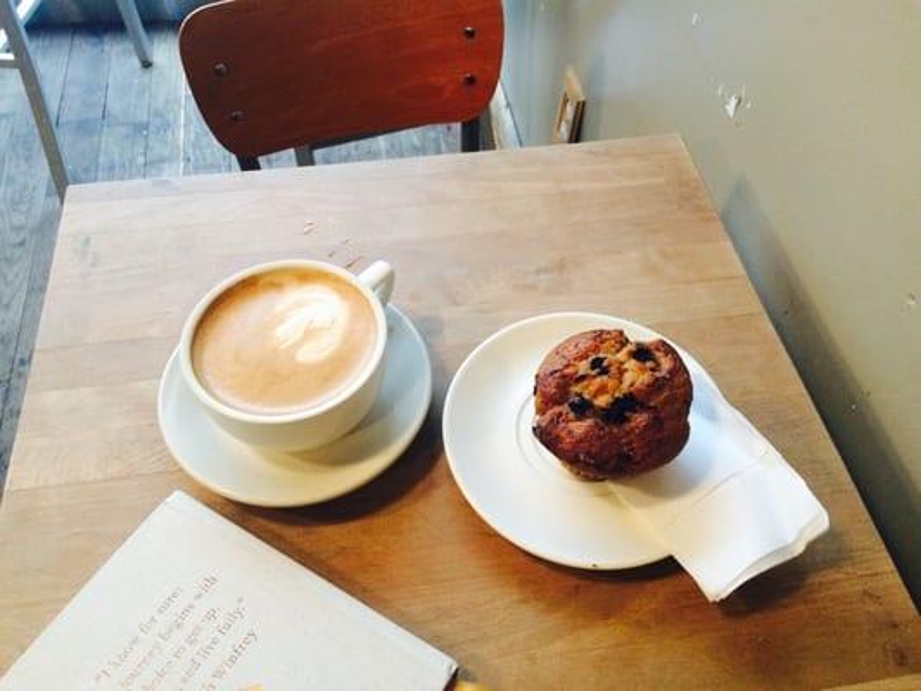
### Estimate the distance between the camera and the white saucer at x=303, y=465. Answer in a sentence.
That's 0.703 m.

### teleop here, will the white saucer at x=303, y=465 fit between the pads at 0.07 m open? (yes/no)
no

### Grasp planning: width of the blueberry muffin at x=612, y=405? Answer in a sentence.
My estimate is 0.083 m.

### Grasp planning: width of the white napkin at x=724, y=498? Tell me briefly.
Close to 0.080 m.

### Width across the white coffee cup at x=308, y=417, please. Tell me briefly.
About 0.106 m.

